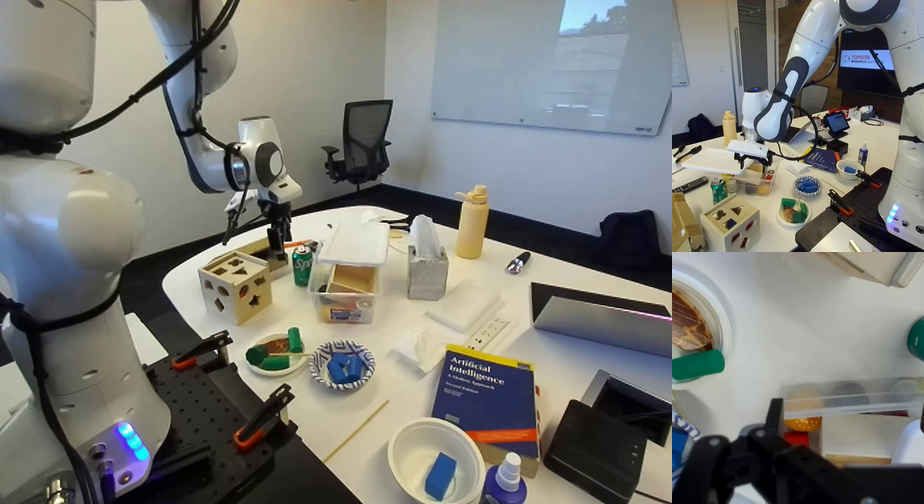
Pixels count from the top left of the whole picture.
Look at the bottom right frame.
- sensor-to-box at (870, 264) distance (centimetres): 19.4
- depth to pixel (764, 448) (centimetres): 10.5
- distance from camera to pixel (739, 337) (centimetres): 33.1
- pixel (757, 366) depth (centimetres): 35.1
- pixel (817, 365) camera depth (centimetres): 36.0
